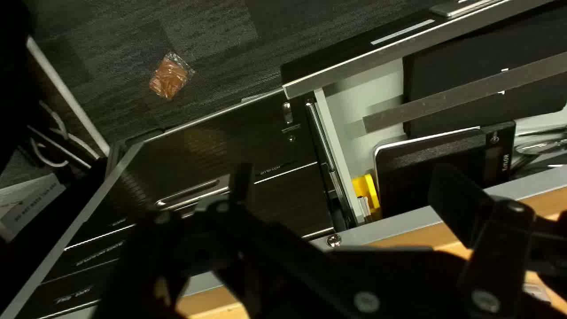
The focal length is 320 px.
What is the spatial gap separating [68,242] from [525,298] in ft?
2.899

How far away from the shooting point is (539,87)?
41.4 centimetres

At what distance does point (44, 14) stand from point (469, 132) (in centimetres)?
139.6

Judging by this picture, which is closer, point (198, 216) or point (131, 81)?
point (198, 216)

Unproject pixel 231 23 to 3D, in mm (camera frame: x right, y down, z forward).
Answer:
(-194, -504, 1190)

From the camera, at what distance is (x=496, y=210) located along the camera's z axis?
113 mm

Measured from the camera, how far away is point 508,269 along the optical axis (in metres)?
0.078

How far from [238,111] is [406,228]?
0.795m

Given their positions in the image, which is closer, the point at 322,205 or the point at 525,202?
the point at 525,202

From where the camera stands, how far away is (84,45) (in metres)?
1.211

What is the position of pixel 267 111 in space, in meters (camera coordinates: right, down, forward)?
(-0.054, -0.152, 1.002)

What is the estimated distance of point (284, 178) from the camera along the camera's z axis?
0.628 m

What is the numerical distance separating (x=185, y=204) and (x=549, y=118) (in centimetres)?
64.8

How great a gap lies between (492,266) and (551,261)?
0.187ft

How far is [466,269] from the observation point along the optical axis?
3.02 inches

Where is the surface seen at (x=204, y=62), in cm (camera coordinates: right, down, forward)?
(-31.0, -38.1, 125.8)

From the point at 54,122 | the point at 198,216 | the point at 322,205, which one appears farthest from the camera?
the point at 54,122

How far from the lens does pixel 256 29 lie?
47.40 inches

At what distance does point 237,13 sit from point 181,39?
0.230 m

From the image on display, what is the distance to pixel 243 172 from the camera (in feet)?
0.463

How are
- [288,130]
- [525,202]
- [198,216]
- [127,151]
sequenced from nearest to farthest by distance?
[198,216] < [525,202] < [288,130] < [127,151]

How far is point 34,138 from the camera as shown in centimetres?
137.9

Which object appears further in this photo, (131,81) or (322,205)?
(131,81)
